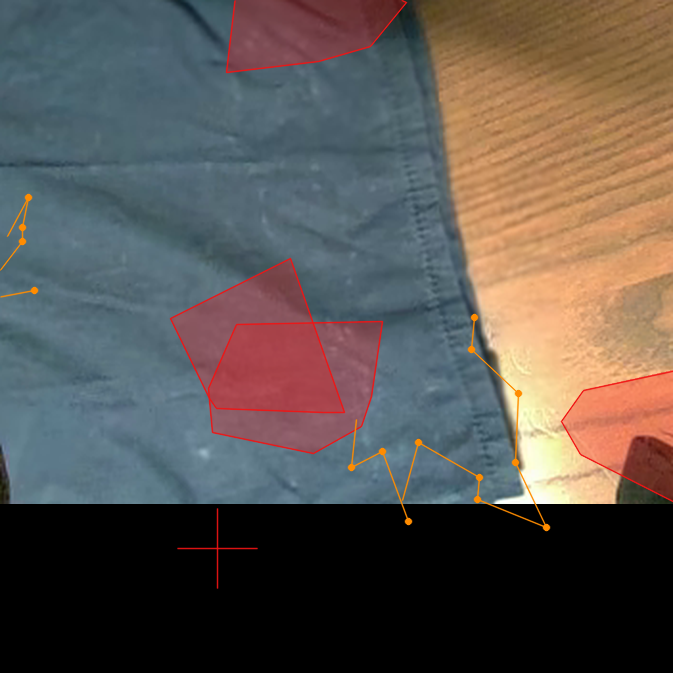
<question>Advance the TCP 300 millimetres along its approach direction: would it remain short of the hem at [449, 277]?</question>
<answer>nope</answer>
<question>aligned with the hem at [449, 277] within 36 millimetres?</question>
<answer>nope</answer>
